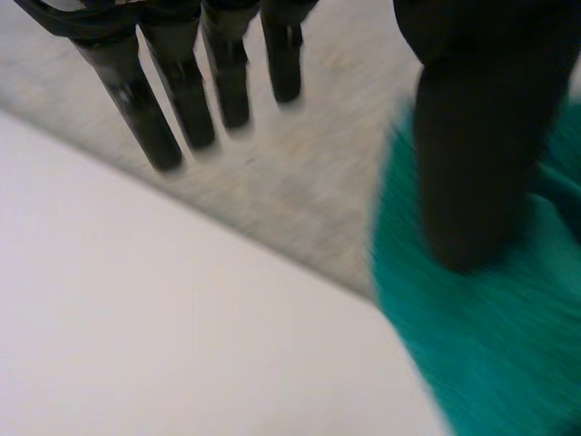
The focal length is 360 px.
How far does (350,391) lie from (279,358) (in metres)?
0.112

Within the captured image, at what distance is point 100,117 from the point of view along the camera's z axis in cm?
62.7

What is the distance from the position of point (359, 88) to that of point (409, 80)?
0.072 metres

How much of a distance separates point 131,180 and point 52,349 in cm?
29.3

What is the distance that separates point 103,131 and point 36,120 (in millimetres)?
141

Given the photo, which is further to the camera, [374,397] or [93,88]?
[93,88]

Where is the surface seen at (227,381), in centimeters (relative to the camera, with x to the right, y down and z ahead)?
(-9.0, 22.7, 50.0)

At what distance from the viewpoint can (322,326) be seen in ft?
1.783

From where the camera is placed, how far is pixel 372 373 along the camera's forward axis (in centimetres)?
51.7

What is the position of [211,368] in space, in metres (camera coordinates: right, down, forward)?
(-0.113, 0.210, 0.506)

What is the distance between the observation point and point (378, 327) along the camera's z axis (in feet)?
1.787

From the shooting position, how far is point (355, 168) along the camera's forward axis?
549 mm

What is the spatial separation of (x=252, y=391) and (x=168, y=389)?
116 millimetres

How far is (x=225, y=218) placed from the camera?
2.024 ft

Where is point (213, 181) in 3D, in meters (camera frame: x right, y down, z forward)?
(-0.132, -0.068, 0.606)

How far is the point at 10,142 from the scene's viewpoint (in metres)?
0.631

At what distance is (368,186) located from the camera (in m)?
0.551

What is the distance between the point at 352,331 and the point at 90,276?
0.414 m

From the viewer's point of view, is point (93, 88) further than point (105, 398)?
Yes

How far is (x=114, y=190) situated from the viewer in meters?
0.623

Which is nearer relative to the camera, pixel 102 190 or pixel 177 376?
pixel 177 376
